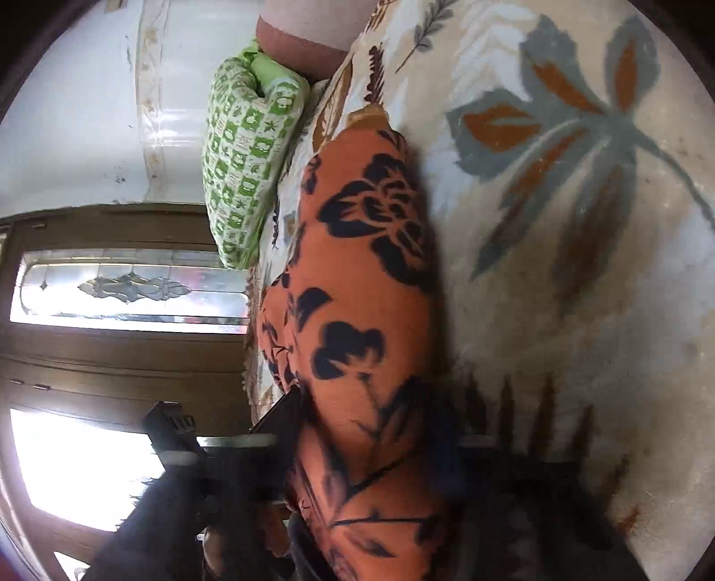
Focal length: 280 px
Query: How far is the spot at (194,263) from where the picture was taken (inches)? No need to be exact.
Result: Approx. 40 in.
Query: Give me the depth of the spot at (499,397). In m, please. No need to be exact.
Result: Approx. 0.10 m.
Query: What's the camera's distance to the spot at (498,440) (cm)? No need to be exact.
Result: Approx. 10 cm.
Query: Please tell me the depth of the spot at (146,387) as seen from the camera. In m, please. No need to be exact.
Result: Approx. 0.80 m.
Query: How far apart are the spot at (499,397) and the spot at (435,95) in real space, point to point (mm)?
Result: Approx. 188 mm.
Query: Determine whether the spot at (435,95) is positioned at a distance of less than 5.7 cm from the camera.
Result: Nope.
